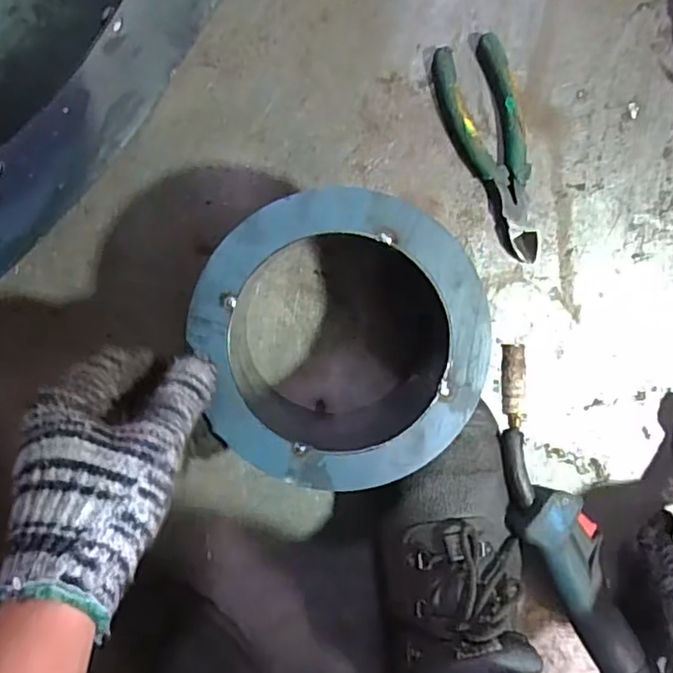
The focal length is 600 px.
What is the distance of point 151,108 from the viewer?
17.32 inches

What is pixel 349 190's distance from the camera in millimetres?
358

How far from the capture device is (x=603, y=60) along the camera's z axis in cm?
45.5

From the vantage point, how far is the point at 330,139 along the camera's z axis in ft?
1.484

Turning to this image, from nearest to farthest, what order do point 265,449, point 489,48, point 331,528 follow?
point 265,449, point 489,48, point 331,528

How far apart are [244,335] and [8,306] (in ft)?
0.584

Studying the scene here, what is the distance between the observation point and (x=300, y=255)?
461mm

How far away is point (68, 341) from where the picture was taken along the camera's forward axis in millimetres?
464

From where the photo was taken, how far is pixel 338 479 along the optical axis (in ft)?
1.248

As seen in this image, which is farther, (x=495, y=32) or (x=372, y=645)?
(x=372, y=645)

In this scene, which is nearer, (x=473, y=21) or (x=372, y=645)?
(x=473, y=21)

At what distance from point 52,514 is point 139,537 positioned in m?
0.041

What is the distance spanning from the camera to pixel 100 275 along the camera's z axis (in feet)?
1.511

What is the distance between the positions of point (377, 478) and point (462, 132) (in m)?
0.260

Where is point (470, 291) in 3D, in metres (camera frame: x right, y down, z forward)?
(0.083, -0.028, 0.371)

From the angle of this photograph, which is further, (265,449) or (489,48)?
(489,48)

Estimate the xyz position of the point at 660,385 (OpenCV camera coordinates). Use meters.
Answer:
(0.265, 0.040, 0.488)

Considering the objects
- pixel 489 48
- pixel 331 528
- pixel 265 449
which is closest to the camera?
pixel 265 449

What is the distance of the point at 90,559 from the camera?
0.268 metres

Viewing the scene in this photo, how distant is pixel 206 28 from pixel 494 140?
230 mm

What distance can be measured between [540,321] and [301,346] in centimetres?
19.2

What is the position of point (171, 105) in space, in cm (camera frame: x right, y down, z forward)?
(-12.2, -17.1, 44.3)

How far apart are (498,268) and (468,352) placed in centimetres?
12.4
